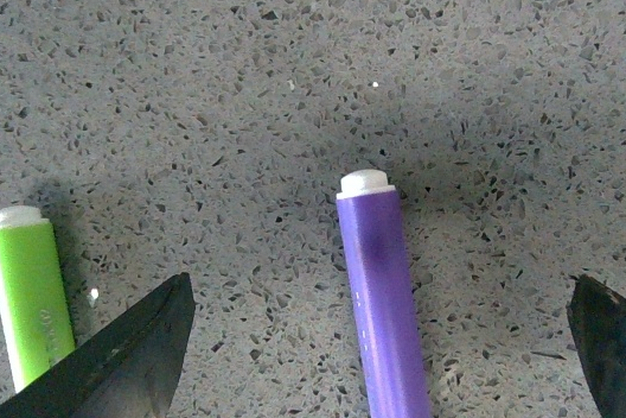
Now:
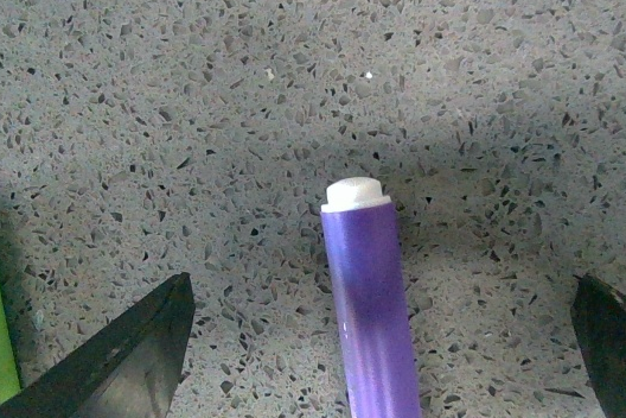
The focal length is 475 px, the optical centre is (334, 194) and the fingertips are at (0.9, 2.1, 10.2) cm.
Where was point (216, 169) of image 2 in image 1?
[246, 165]
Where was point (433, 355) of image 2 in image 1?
[434, 324]
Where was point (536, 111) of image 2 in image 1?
[518, 112]
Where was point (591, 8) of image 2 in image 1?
[562, 25]
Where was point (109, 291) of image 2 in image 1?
[154, 272]
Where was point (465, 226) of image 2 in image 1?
[459, 211]
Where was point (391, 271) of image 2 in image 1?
[396, 250]
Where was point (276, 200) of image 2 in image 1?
[298, 191]
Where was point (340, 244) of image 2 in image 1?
[353, 229]
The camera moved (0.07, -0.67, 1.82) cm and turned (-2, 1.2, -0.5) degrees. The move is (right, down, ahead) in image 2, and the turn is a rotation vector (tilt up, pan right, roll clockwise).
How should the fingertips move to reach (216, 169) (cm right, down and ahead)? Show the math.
Same point in image 1: (246, 165)
Lens distortion: small
With the camera's turn undone = (246, 165) rotated by (2, -1.2, 0.5) degrees = (236, 147)
Disparity in y = 147 - 169 = -22 px
Pixels from centre = 147 - 194 = -47 px
Depth = (focal length * move down - pixels from centre * move ahead) / disparity = (475 * (-0.67) - (-47) * 1.82) / (-22) = (-318.25 - (-85.54)) / (-22) = -232.71 / (-22) = 10.6 cm
Right of the camera = (x - centre x) * depth / focal length = (216 - 334) * 10.6 / 475 = -2.6 cm
Down from the camera = (y - centre y) * depth / focal length = (169 - 194) * 10.6 / 475 = -0.6 cm
From the fingertips = (right, down, depth) - fingertips = (-2.6, -0.6, 10.6) - (0.9, 2.1, 10.2) = (-3.5, -2.7, 0.4) cm
If I closed now, would that point be between the fingertips? no
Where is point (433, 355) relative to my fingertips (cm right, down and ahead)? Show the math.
Same point in image 1: (434, 324)
Lens distortion: small
With the camera's turn undone = (434, 324) rotated by (2, -1.2, 0.5) degrees = (422, 307)
Disparity in y = 307 - 355 = -48 px
Pixels from centre = 307 - 194 = 113 px
Depth = (focal length * move down - pixels from centre * move ahead) / disparity = (475 * (-0.67) - 113 * 1.82) / (-48) = (-318.25 - 205.66) / (-48) = -523.91 / (-48) = 10.9 cm
Right of the camera = (x - centre x) * depth / focal length = (433 - 334) * 10.9 / 475 = 2.3 cm
Down from the camera = (y - centre y) * depth / focal length = (355 - 194) * 10.9 / 475 = 3.7 cm
From the fingertips = (right, down, depth) - fingertips = (2.3, 3.7, 10.9) - (0.9, 2.1, 10.2) = (1.4, 1.6, 0.7) cm
If I closed now, would that point be between the fingertips? maybe
